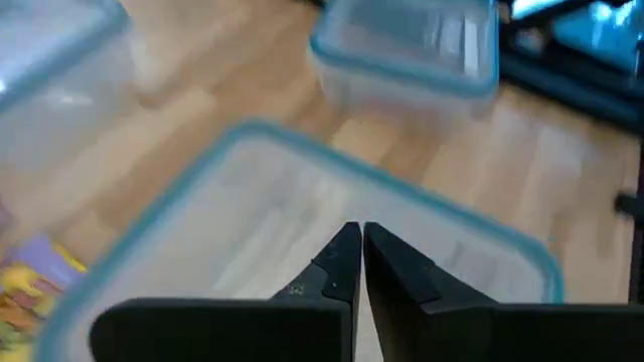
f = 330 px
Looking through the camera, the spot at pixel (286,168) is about 31 cm away.
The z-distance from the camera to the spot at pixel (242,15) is 43 cm.
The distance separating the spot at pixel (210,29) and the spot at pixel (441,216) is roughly 36 cm.
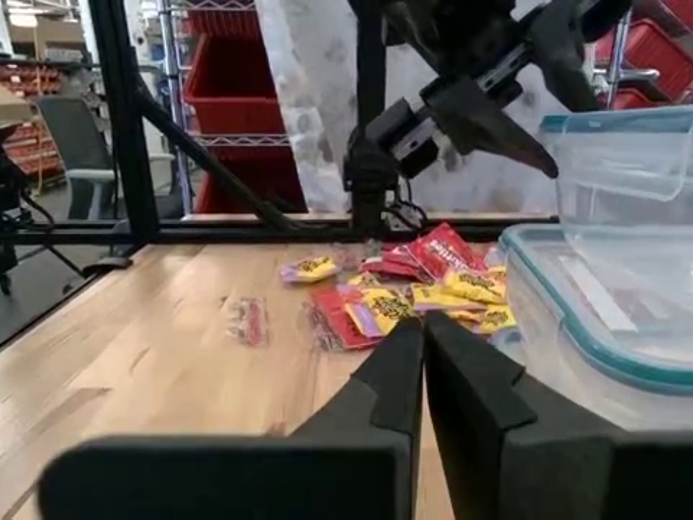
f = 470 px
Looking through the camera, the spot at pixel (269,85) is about 132 cm away.
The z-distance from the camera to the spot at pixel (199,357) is 45 cm.
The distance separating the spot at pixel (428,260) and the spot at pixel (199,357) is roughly 29 cm.
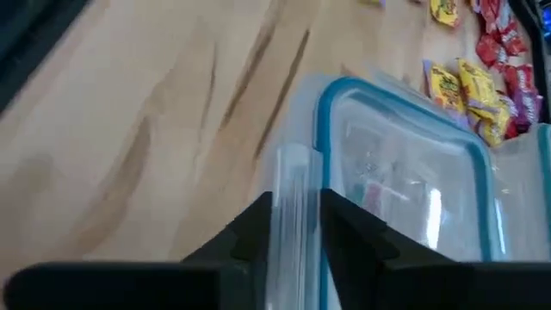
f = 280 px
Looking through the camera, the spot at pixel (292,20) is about 24 cm away.
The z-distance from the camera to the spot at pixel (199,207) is 17 cm.
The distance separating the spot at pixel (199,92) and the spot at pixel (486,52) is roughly 53 cm.
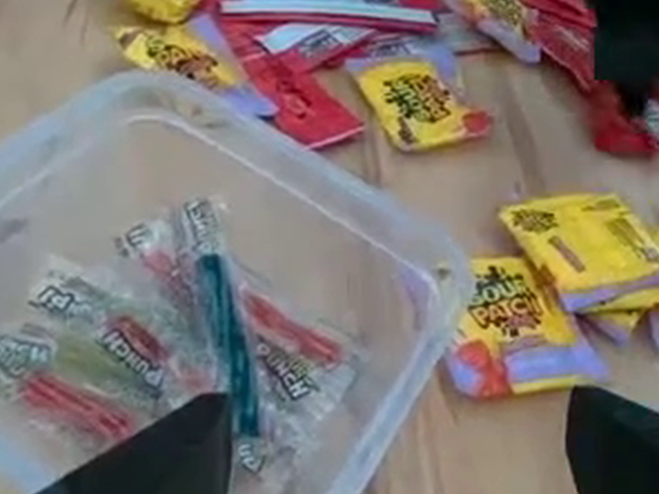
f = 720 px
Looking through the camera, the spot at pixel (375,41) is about 50 cm away.
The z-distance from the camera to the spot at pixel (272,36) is 47 cm.
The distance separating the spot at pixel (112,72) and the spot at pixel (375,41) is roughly 18 cm.
